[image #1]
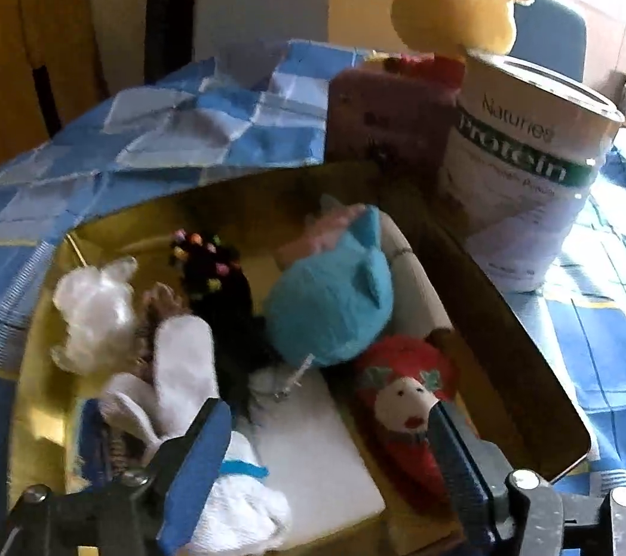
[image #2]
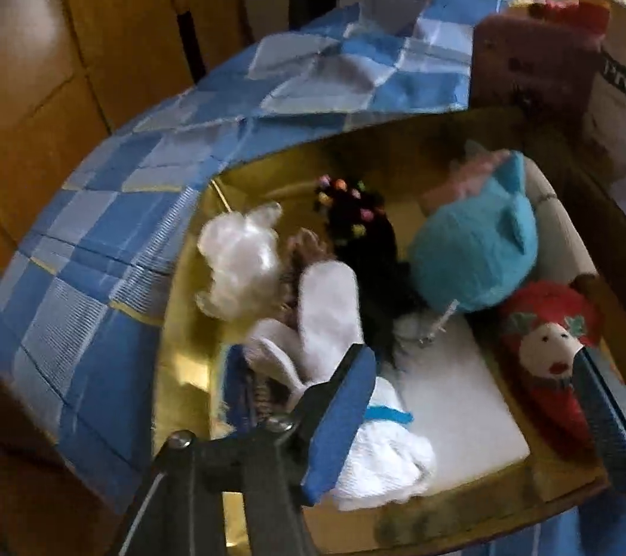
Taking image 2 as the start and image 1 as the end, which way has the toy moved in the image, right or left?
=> left
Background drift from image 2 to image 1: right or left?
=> left
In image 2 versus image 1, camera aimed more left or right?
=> left
